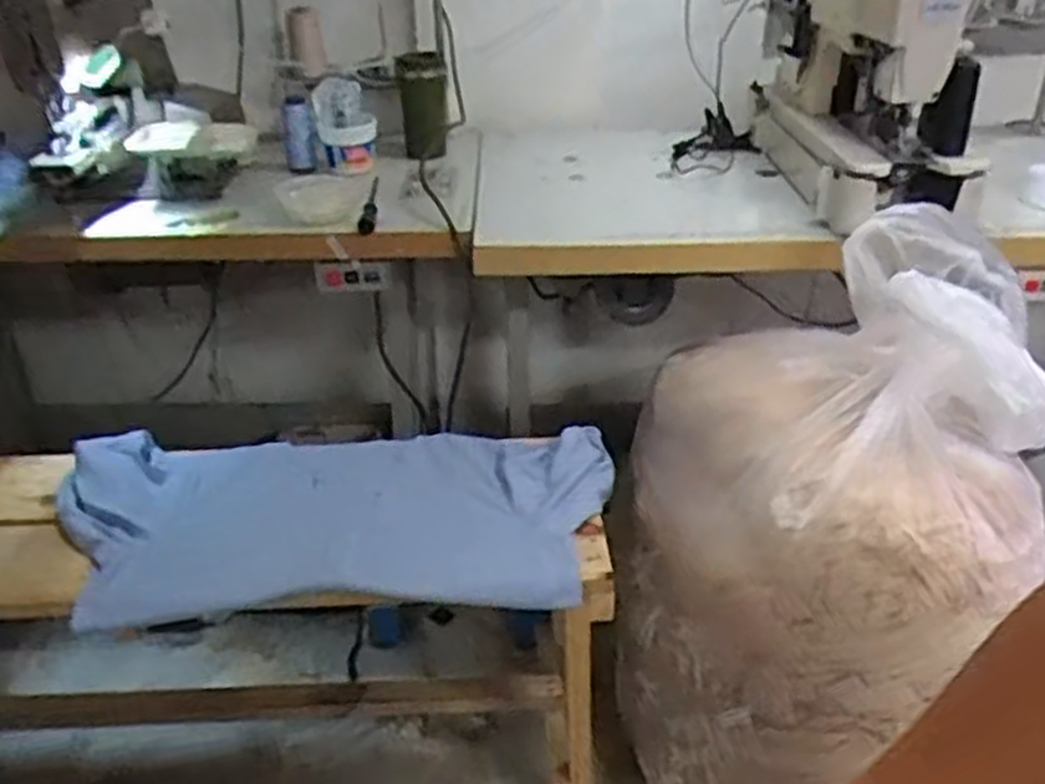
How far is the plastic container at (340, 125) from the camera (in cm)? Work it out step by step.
Opposite edges: (338, 76), (355, 173)
Physical size ≈ 15.7 cm
Size in the image = √((355 − 338)² + (173 − 76)²) = 98 px
Focal length ≈ 920 px
Distance = focal length × physical size / size in the image = 920 × 15.7 / 98 = 147.4 cm
